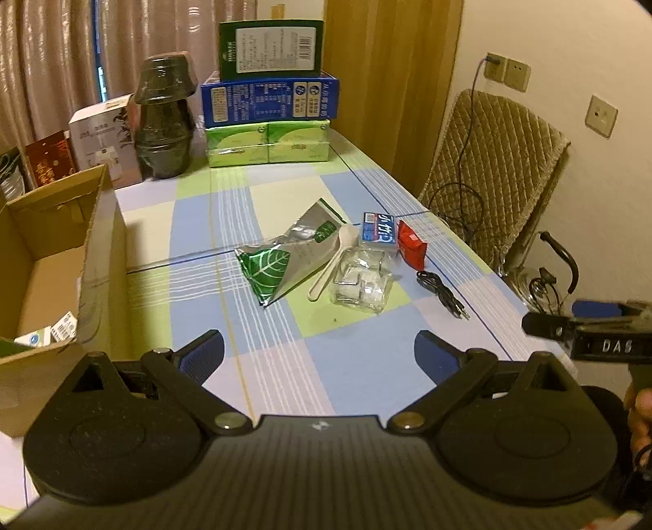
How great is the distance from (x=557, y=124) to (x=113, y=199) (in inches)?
40.67

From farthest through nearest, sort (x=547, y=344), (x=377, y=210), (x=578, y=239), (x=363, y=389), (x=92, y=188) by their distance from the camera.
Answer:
1. (x=578, y=239)
2. (x=377, y=210)
3. (x=92, y=188)
4. (x=547, y=344)
5. (x=363, y=389)

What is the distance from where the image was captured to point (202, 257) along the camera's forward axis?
16.40 inches

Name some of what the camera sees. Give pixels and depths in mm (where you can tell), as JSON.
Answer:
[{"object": "white plastic spoon", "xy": [332, 261], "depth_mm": 410}, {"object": "clear square glass dish", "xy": [361, 283]}, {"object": "red sachet", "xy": [412, 244], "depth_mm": 408}, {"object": "plug", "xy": [442, 291], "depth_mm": 375}, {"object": "open brown cardboard box", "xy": [61, 244], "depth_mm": 384}]

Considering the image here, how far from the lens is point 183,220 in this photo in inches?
18.82

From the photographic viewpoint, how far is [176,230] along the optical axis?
458mm

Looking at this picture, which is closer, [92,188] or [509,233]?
[92,188]

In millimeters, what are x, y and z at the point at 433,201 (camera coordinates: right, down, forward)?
(413, -208, 1047)

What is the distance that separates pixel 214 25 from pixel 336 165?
114.8 cm

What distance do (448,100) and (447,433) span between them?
1.165m

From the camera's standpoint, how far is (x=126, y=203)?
510 millimetres

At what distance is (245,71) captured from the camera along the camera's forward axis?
19.71 inches

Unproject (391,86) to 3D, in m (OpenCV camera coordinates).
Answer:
(0.223, -0.544, 0.832)

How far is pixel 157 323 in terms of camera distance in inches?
12.79

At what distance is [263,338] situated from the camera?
326 millimetres

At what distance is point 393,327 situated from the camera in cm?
34.7

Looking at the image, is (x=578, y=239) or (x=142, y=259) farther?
(x=578, y=239)

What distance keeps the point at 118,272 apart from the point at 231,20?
144.3cm
